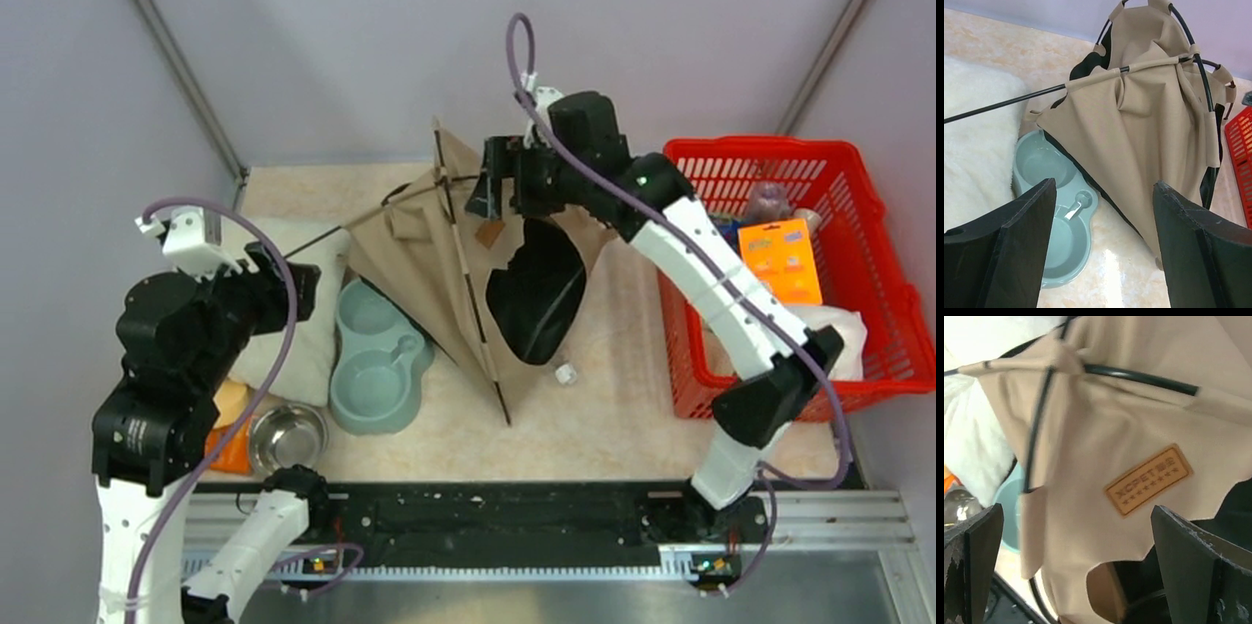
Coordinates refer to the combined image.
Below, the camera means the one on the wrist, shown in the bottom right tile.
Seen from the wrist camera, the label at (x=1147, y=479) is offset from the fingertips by 5.4cm to the right.
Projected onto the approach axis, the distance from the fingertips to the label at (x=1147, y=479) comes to 6.2cm.
